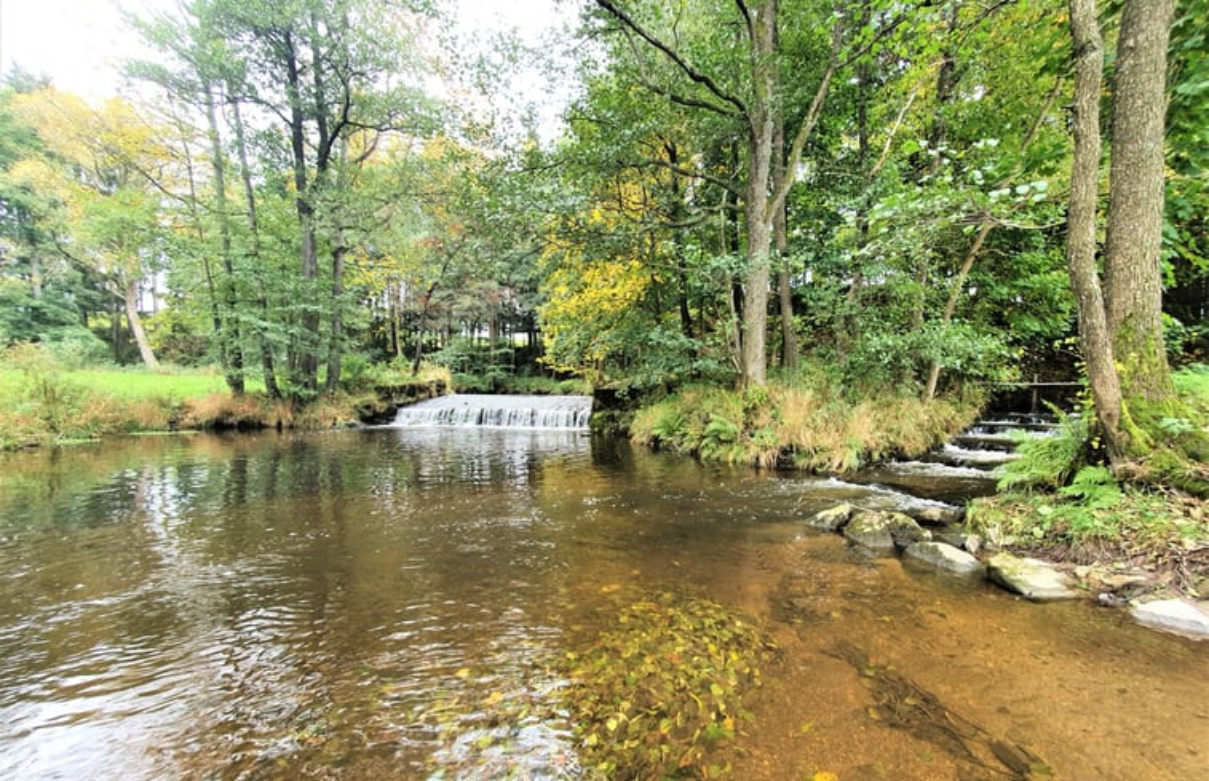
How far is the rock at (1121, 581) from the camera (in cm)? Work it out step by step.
Opposite edges: (1099, 581), (1148, 581)
Physical size ≈ 33.4 cm
Size in pixels = 1148 - 1099 = 49 px
Focal length ≈ 480 px
Distance from the camera = focal length · physical size / size in pixels = 480 · 33.4 / 49 = 327.2 cm
